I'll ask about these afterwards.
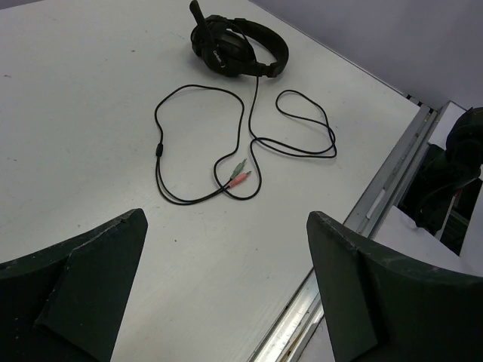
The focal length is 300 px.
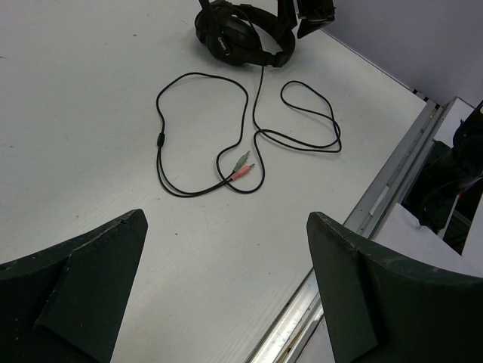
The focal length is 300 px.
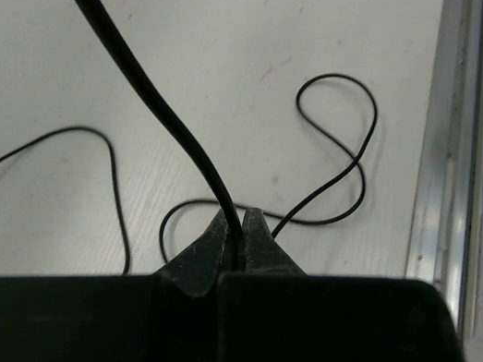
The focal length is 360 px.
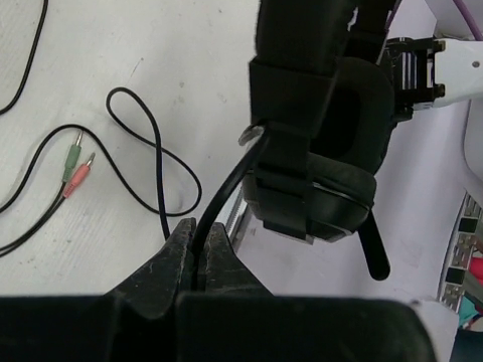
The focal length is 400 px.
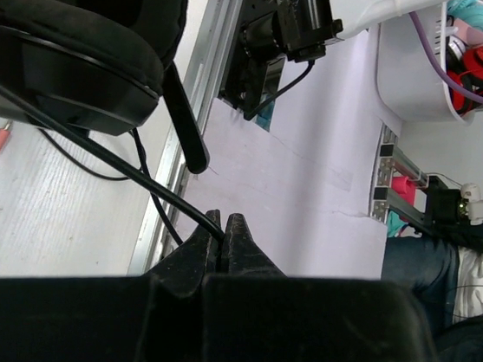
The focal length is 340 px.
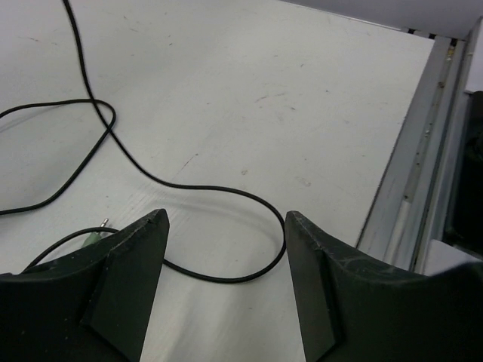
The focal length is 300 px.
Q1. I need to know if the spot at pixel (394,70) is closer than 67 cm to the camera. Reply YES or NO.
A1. YES

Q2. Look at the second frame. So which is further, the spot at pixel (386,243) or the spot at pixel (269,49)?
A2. spot at pixel (269,49)

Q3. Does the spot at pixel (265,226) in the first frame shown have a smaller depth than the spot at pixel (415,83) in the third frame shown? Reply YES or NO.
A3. NO

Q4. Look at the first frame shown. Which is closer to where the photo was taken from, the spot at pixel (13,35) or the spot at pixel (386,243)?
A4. spot at pixel (386,243)

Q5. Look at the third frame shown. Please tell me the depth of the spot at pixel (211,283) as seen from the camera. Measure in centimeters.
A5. 7.5

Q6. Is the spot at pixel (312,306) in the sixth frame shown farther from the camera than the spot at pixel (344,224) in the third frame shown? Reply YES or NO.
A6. NO

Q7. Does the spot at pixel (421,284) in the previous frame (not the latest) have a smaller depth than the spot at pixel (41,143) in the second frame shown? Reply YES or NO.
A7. NO

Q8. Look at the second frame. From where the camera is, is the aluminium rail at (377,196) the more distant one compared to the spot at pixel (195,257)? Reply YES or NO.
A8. YES

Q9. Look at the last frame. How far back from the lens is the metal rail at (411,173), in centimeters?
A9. 26.8

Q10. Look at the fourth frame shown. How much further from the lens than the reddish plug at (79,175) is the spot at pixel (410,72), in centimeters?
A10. 8.4

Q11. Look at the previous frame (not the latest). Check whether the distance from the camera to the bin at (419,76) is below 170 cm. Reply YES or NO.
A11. YES

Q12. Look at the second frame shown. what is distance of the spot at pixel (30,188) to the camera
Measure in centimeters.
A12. 34.6

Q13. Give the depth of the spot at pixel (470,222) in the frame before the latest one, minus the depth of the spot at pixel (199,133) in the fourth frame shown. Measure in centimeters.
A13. 51.5

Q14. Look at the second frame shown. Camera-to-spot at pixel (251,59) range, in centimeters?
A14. 52.5

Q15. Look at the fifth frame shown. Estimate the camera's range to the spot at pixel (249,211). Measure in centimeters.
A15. 50.5

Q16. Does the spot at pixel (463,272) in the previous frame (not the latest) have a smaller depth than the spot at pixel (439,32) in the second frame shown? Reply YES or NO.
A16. NO

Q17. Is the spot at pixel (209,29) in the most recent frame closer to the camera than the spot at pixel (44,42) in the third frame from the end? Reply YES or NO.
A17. NO

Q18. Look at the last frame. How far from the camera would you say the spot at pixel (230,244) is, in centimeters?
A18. 22.2

